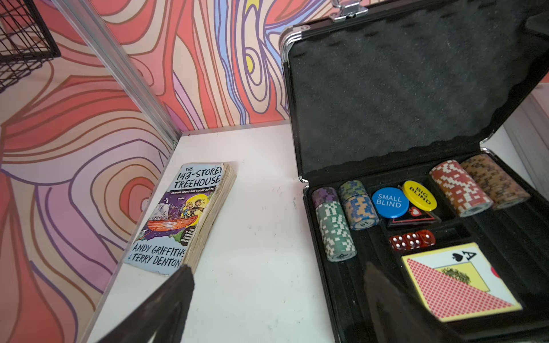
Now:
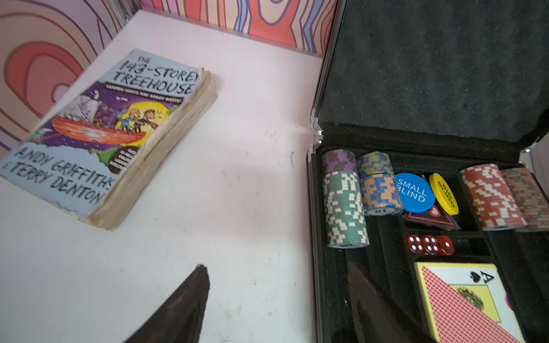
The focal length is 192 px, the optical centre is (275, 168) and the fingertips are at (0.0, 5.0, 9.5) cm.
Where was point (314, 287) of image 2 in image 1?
[326, 295]
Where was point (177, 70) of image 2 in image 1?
[209, 169]
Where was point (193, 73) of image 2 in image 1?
[218, 168]
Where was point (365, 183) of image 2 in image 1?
[346, 206]
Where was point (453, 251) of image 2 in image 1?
[436, 240]
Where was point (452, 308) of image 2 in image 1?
[440, 287]
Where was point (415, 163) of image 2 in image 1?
[386, 179]
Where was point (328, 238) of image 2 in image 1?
[326, 254]
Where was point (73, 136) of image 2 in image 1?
[159, 229]
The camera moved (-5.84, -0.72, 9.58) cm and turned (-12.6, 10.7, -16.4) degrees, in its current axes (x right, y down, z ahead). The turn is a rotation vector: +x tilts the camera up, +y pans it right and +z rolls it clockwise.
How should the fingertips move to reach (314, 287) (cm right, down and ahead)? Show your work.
In image 1: (326, 295)
Lens distortion: small
Without the rotation = (326, 295) rotated by (12.6, -10.7, 16.4) degrees = (259, 243)
Parallax in x = 259 - 314 = -55 px
Pixels from centre = 259 - 275 = -16 px
Depth = (focal length * move right - pixels from centre * move ahead) / parallax = (192 * (-5.84) - (-16) * 9.58) / (-55) = (-1121.28 - (-153.28)) / (-55) = -968 / (-55) = 17.6 cm
Right of the camera ≈ 3.6 cm
Down from the camera ≈ 10.2 cm
Offset = (right, down, depth) - fingertips = (3.6, 10.2, 17.6) - (0.0, 5.0, 9.5) = (3.6, 5.2, 8.1) cm
Is that point where the fingertips would close? no
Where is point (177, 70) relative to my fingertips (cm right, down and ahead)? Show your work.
In image 1: (209, 169)
Lens distortion: small, but non-square pixels can throw off triangulation
Depth ≈ 25.0 cm
Right of the camera ≈ -12.7 cm
Down from the camera ≈ -12.0 cm
Offset = (right, down, depth) - fingertips = (-12.7, -12.0, 25.0) - (0.0, 5.0, 9.5) = (-12.7, -17.0, 15.5) cm
Is that point where the fingertips would close? no
